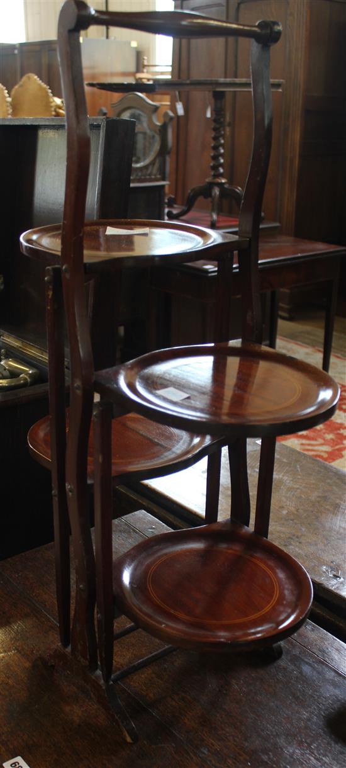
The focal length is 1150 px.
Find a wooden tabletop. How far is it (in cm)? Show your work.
Position in the image: (182, 85)
Edges: (85, 84), (282, 84)
Span in pixels = 282 − 85 = 197 px
Actual span ≈ 51.3 cm
Depth = focal length × actual span / span in pixels = 1150 × 51.3 / 197 = 299.5 cm
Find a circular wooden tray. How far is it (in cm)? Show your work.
Position in the image: (224, 390)
Edges: (96, 379), (338, 397)
Span in pixels = √((338 − 96)² + (397 − 379)²) = 243 px
Actual span ≈ 28.2 cm
Depth = focal length × actual span / span in pixels = 1150 × 28.2 / 243 = 133.5 cm
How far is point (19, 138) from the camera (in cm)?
227.4
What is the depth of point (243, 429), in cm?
123.1
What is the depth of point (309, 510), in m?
1.985
